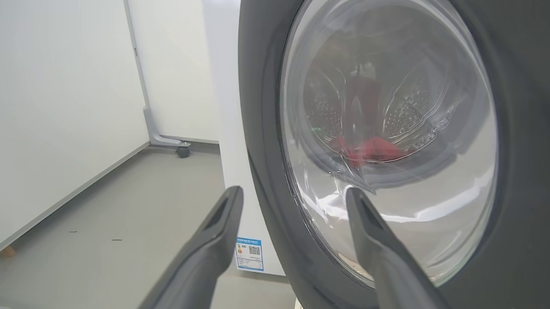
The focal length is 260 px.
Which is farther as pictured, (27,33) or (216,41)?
(27,33)

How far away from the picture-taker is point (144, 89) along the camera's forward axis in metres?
1.227

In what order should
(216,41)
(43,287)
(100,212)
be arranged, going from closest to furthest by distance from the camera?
(216,41) < (43,287) < (100,212)

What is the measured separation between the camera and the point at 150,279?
63.6 cm

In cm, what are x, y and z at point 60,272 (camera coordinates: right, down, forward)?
(-53.1, 29.4, 66.2)

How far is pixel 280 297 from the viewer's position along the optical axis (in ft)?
1.897

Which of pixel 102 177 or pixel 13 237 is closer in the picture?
pixel 13 237

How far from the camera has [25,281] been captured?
0.639 metres

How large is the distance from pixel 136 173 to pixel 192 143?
30.5 cm

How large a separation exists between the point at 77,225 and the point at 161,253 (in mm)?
325

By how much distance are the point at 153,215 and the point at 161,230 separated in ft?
0.303

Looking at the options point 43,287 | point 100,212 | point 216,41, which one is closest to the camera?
point 216,41

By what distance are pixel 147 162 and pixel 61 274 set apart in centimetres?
57.2

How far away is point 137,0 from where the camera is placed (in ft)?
3.405

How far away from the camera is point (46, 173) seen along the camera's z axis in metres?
0.812

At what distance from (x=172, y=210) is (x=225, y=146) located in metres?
0.514

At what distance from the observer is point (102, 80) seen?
3.257 ft

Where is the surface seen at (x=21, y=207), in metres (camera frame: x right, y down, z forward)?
(-0.704, 0.146, 0.744)

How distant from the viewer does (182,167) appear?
1113 mm

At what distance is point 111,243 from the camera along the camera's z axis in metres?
0.745

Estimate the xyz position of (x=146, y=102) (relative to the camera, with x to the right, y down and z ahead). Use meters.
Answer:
(-0.602, -0.243, 1.260)

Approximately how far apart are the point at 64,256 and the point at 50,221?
0.208 m

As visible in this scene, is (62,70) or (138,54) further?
(138,54)
